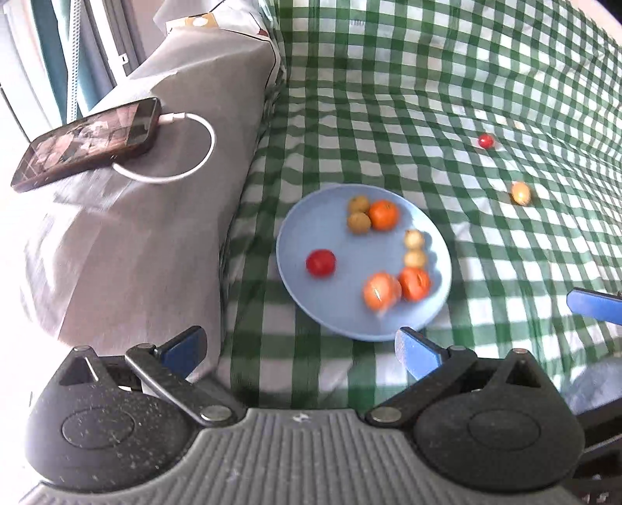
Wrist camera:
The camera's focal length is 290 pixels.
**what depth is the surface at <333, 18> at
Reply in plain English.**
Depth: 17.0in.

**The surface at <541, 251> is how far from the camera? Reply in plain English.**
The depth is 13.4in.

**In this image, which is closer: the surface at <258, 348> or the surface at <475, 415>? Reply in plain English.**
The surface at <475, 415> is closer to the camera.

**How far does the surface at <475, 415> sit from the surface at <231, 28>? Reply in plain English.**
I'd say 23.5in.

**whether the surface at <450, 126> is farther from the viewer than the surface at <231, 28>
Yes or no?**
Yes.

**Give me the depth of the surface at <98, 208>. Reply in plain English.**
I'd say 6.5in.

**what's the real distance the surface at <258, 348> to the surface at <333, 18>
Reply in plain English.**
It's about 23.8in.

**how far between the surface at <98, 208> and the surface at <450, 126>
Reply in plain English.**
Straight line: 23.3in.

